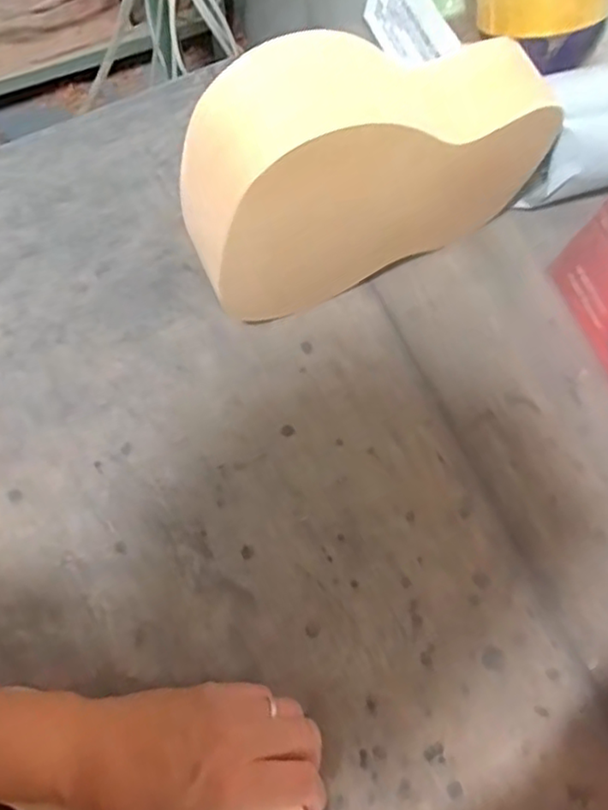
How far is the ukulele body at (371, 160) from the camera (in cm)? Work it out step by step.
Edges: (185, 223), (532, 62)
Physical size ≈ 27.4 cm
Size in the image = √((532 − 185)² + (223 − 62)²) = 383 px
Focal length ≈ 630 px
Distance from the camera = focal length × physical size ÷ size in the image = 630 × 27.4 ÷ 383 = 45.1 cm
